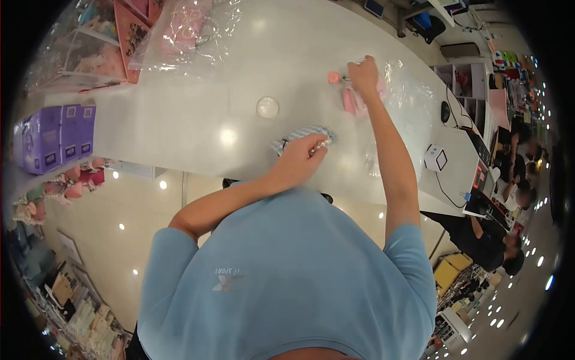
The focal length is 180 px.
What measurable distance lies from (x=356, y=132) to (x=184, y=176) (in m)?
1.298

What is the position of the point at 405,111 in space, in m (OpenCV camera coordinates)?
(0.482, -0.298, 0.566)

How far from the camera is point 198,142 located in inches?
18.31

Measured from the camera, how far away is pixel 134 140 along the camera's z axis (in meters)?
0.410

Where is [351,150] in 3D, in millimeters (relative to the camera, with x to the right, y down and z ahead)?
(224, -121, 573)

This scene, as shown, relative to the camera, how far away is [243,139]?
1.622ft

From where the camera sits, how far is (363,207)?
4.309 feet

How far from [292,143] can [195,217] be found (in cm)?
23.4

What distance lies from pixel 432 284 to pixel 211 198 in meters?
0.411

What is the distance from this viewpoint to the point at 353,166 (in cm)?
59.8

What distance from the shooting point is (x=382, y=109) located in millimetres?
347

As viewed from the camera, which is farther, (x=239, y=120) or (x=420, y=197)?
(x=420, y=197)

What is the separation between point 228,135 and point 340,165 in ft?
1.222

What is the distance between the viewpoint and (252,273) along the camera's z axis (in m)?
0.203

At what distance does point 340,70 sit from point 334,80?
9.4cm

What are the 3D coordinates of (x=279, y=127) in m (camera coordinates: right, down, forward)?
(-0.010, -0.169, 0.503)

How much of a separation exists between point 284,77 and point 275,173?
0.313m

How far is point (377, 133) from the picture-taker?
36.6 cm

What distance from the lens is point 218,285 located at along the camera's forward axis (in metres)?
0.183
